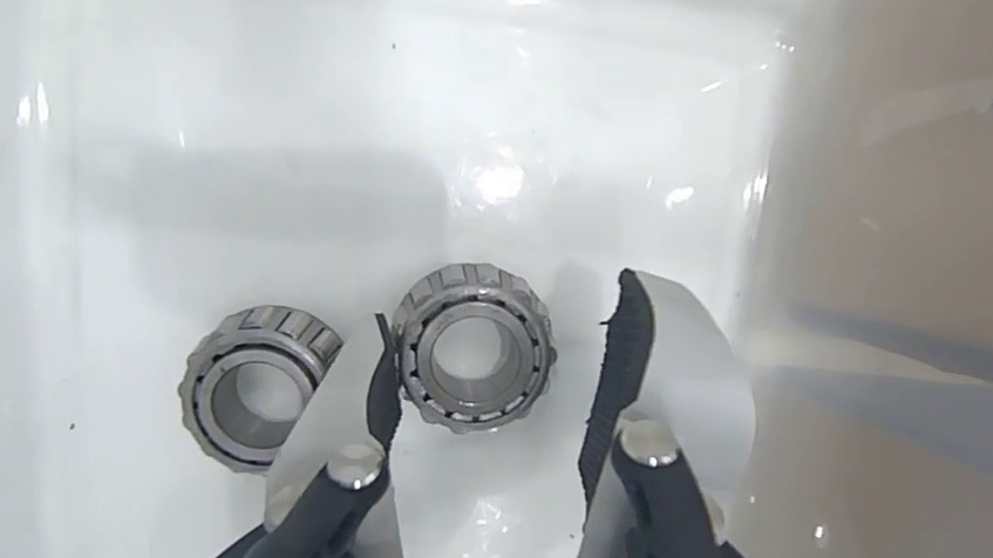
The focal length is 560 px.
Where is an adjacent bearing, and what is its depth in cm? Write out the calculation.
Location: (249, 381)
Opposite edges: (205, 451), (291, 308)
Size in pixels = sqrt((291 - 205)**2 + (451 - 308)**2) = 167 px
Physical size ~ 3.6 cm
Depth = focal length * physical size / size in pixels = 560 * 3.6 / 167 = 12.1 cm
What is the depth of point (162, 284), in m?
0.131
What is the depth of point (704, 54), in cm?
12.6
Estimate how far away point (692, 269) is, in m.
0.137
